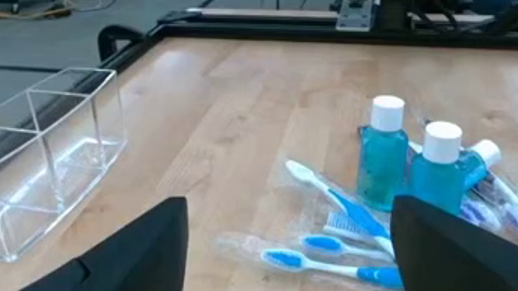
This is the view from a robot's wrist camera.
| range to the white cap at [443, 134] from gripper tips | 23.6 centimetres |
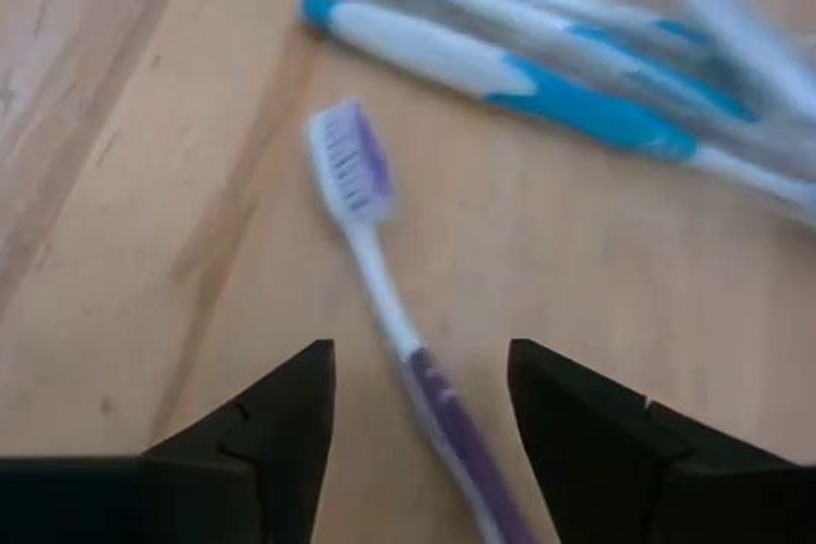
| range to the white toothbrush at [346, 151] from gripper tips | 5.5 centimetres |
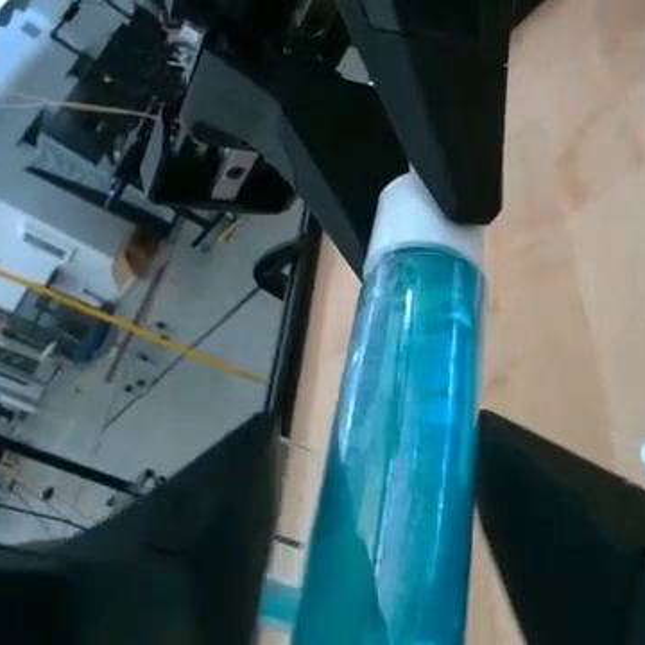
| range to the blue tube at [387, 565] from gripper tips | 4.3 centimetres |
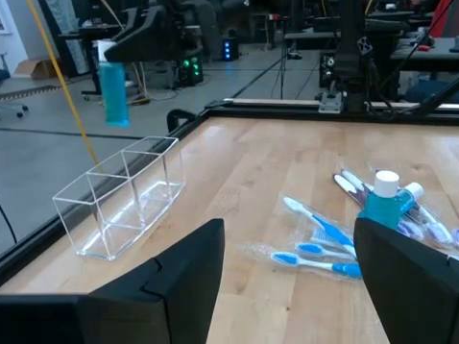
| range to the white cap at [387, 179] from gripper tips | 23.6 centimetres |
